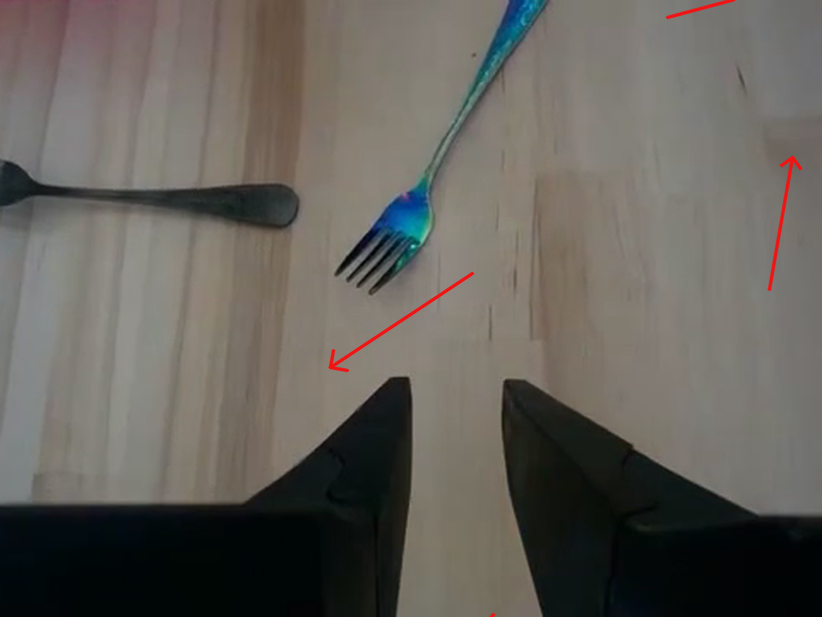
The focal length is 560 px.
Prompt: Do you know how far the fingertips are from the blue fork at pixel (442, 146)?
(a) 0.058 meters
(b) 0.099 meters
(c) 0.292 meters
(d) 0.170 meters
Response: (d) 0.170 meters

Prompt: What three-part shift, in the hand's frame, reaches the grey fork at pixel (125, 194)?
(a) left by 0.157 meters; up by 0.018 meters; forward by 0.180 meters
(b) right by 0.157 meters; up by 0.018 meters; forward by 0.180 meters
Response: (a) left by 0.157 meters; up by 0.018 meters; forward by 0.180 meters

